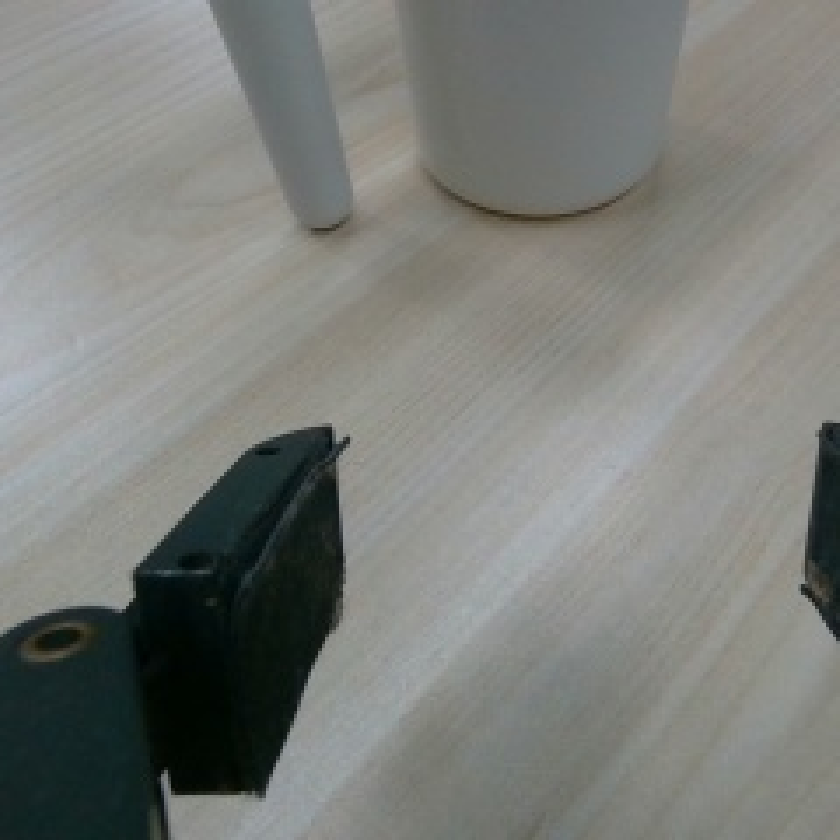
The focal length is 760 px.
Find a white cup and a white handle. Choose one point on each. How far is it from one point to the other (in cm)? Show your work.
White cup: pixel (540, 75), depth ~ 17.2 cm
White handle: pixel (302, 138), depth ~ 18.0 cm
Difference across the image ~ 5.7 cm
Depth difference = 18.0 - 17.2 = 0.8 cm
Straight-line distance = sqrt(difference across the image**2 + depth difference**2) = sqrt(5.7**2 + 0.8**2) = 5.8 cm
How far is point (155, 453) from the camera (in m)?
0.166
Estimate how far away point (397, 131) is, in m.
0.232
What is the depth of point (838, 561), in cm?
9.3
